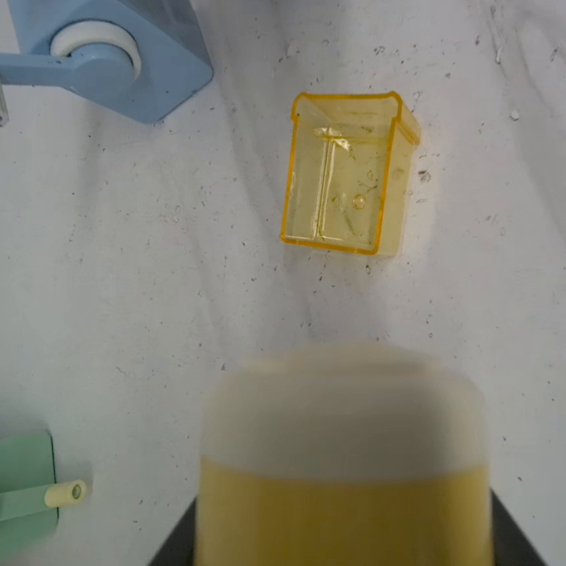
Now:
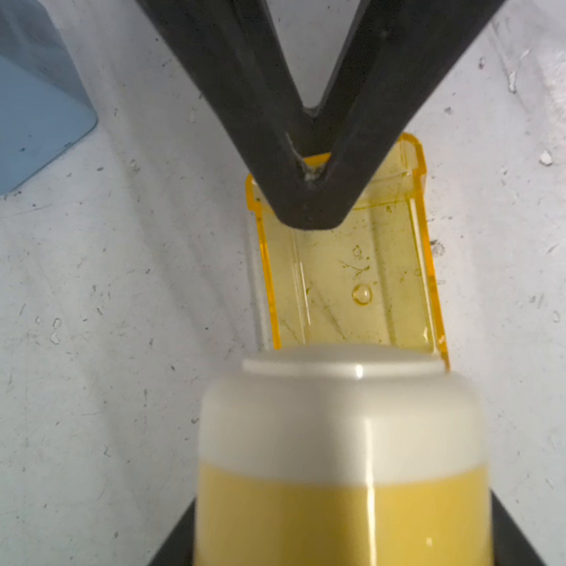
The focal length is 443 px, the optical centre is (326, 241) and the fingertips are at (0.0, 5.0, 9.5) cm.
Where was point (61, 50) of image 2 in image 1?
[195, 26]
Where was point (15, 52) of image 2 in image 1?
[168, 28]
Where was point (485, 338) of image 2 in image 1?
[449, 243]
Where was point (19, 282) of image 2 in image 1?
[158, 181]
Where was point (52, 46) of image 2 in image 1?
[190, 23]
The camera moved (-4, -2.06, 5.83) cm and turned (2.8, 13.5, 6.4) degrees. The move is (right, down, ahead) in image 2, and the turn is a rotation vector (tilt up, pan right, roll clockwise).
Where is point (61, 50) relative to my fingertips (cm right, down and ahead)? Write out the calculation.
Same point in image 1: (195, 26)
Lens distortion: small, but non-square pixels can throw off triangulation
Estimated depth ~ 15.7 cm
Right of the camera ~ -9.4 cm
Down from the camera ~ -6.4 cm
From the fingertips = (right, down, depth) - fingertips = (-9.4, -6.4, 15.7) - (0.0, 5.0, 9.5) = (-9.4, -11.4, 6.2) cm
Between the fingers? no
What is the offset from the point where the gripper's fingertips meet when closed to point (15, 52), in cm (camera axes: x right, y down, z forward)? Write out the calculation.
Same point in image 1: (168, 28)
Lens distortion: small
Without the rotation = (168, 28) rotated by (-2.8, -13.5, -6.4) degrees = (17, 56)
Parallax in y = 56 - 52 = 4 px, too small to triangulate
Estimated depth ~ 12.6 cm
Right of the camera ~ -8.9 cm
Down from the camera ~ -5.0 cm
From the fingertips = (right, down, depth) - fingertips = (-8.9, -5.0, 12.6) - (0.0, 5.0, 9.5) = (-8.9, -10.0, 3.1) cm
Between the fingers? no
